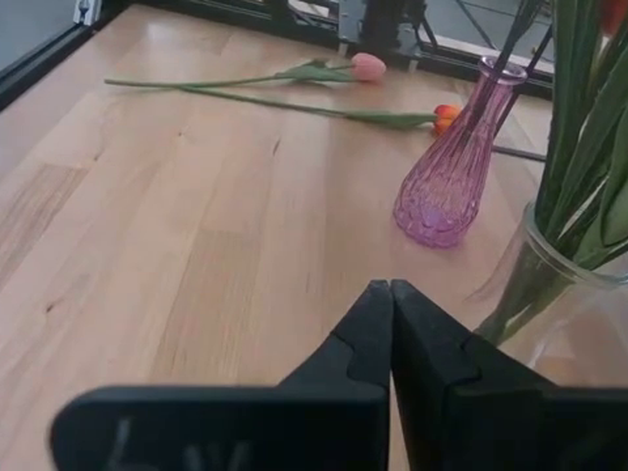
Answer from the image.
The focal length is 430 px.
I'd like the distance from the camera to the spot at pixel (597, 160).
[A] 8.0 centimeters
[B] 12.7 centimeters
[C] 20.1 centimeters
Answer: B
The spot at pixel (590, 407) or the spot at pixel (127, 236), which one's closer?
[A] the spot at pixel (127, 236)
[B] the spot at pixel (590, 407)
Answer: B
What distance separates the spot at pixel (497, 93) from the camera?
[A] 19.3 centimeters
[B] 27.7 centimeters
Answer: B
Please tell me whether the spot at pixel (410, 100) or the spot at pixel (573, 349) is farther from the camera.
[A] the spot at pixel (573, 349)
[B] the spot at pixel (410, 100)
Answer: B
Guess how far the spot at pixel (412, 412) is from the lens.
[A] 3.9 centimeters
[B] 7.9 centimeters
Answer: B
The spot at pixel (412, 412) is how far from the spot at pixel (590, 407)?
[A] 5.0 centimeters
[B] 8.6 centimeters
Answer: A
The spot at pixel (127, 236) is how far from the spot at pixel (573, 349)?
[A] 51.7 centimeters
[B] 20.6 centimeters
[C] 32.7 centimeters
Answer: C
